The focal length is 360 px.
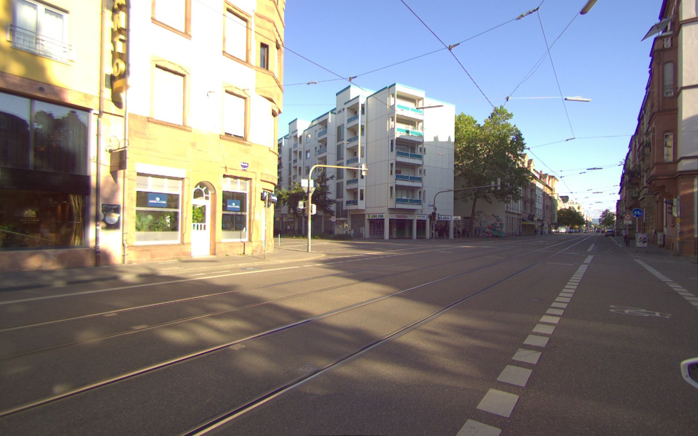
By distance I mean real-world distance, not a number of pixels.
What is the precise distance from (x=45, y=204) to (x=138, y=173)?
410cm

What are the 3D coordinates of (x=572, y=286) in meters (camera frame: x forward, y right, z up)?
(8.76, 5.41, -1.54)

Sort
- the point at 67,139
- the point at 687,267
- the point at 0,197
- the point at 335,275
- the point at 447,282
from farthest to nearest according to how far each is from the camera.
the point at 687,267, the point at 0,197, the point at 67,139, the point at 335,275, the point at 447,282

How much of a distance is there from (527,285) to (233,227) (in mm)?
15128

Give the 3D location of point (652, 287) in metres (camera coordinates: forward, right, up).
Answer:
(8.72, 7.32, -1.58)

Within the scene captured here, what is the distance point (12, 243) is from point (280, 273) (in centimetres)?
765

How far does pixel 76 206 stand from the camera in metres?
11.4

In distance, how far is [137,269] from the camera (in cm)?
1066

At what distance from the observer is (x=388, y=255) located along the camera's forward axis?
1685cm

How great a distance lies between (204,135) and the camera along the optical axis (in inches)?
588

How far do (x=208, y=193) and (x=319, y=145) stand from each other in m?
46.2

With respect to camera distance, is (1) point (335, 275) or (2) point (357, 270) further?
(2) point (357, 270)

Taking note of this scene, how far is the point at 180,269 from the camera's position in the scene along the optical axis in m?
11.3

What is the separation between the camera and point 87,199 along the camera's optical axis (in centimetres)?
1154

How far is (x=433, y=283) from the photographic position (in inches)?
356

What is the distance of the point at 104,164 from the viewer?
1192 centimetres

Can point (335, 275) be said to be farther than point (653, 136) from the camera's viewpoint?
No

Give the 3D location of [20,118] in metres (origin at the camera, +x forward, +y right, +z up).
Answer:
(10.46, -9.67, 2.86)

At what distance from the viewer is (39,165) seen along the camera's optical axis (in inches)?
427

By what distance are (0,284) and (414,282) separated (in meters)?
9.67

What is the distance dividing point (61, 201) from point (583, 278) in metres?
17.7

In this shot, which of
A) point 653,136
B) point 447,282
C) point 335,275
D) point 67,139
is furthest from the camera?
point 653,136
